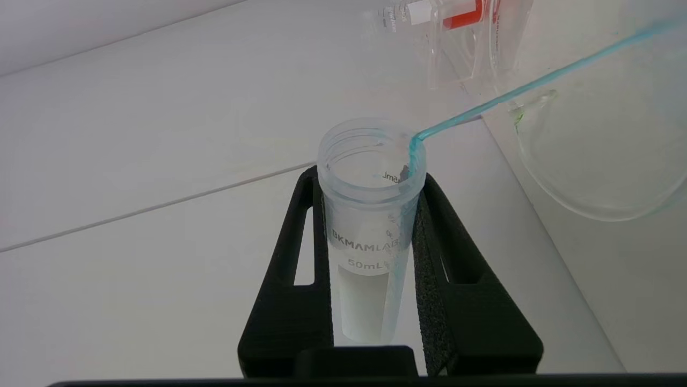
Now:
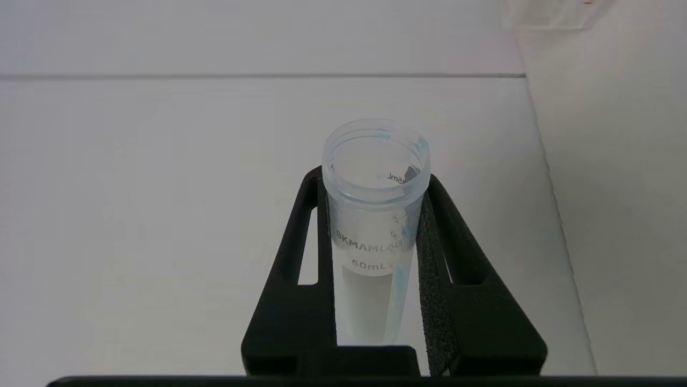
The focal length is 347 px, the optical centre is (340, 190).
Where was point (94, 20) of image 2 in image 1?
[107, 172]
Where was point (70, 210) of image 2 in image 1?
[100, 341]
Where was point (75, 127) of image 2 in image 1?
[99, 264]
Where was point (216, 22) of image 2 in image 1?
[202, 146]
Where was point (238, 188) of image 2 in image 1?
[240, 286]
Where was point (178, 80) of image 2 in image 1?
[178, 203]
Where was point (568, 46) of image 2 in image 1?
[501, 83]
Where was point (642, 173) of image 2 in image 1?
[594, 183]
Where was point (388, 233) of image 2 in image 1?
moved
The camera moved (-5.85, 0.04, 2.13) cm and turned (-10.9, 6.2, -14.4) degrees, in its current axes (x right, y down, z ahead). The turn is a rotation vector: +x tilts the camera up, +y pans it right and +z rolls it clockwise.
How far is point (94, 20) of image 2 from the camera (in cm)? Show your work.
Match in image 1: (107, 172)
Lens distortion: small
With the camera's turn undone = (107, 172) rotated by (10.9, -6.2, 14.4) degrees = (58, 29)
Parallax in x = 58 − 94 = -36 px
Pixels from centre = 58 − 340 = -282 px
Depth = (focal length × move right − pixels from centre × move ahead) ÷ parallax = (347 × (-5.85) − (-282) × 2.13) ÷ (-36) = (-2029.95 − (-600.66)) ÷ (-36) = -1429.29 ÷ (-36) = 39.7 cm
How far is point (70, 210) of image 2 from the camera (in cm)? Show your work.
Match in image 1: (100, 341)
Lens distortion: small
With the camera's turn undone = (100, 341) rotated by (10.9, -6.2, 14.4) degrees = (30, 208)
Parallax in x = 30 − 70 = -40 px
Pixels from centre = 30 − 340 = -310 px
Depth = (focal length × move right − pixels from centre × move ahead) ÷ parallax = (347 × (-5.85) − (-310) × 2.13) ÷ (-40) = (-2029.95 − (-660.3)) ÷ (-40) = -1369.65 ÷ (-40) = 34.2 cm
